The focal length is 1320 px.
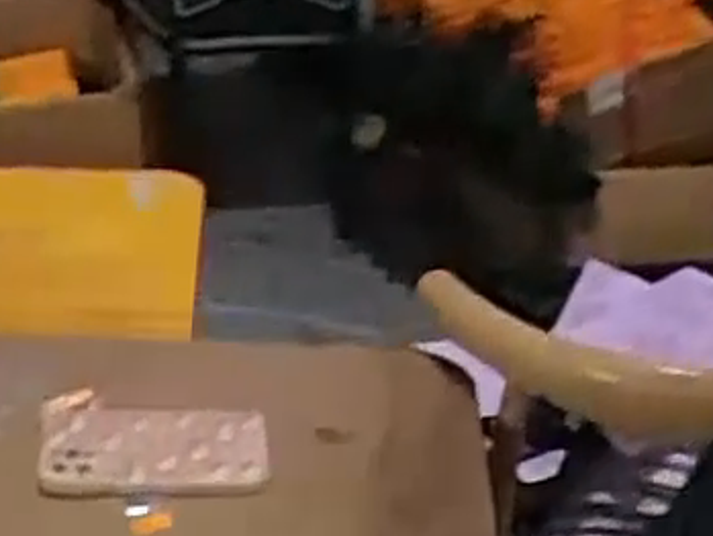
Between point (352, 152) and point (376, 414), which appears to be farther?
point (352, 152)

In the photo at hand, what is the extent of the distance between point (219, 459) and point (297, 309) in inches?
47.92

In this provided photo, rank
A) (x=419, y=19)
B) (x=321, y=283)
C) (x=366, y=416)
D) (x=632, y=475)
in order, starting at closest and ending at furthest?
(x=366, y=416)
(x=632, y=475)
(x=419, y=19)
(x=321, y=283)

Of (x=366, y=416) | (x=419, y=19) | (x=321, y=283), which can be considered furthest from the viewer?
(x=321, y=283)

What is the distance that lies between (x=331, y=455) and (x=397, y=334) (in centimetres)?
114.3

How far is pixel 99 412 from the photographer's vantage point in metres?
0.923

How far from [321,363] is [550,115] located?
94.2cm

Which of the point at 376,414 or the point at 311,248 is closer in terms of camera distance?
the point at 376,414

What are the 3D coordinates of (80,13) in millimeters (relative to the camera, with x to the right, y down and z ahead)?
(-430, -394, 2063)

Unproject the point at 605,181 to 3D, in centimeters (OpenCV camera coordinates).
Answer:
(33.6, -11.5, 183.0)

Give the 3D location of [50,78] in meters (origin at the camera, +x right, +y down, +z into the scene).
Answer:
(-0.496, -0.304, 2.132)

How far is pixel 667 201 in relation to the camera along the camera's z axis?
73.00 inches

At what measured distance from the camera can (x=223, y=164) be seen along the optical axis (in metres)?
2.102

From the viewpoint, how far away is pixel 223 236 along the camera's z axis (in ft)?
6.964

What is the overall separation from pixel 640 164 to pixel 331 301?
20.20 inches

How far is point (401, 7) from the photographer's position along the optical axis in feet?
6.167

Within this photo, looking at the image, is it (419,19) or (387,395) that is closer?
(387,395)

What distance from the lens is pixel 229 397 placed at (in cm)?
94.7

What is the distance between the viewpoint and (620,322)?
1212mm

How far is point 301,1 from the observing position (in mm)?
1956

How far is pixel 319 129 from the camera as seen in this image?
203.2cm

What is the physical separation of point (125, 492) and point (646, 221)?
1144 millimetres

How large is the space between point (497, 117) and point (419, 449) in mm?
1022
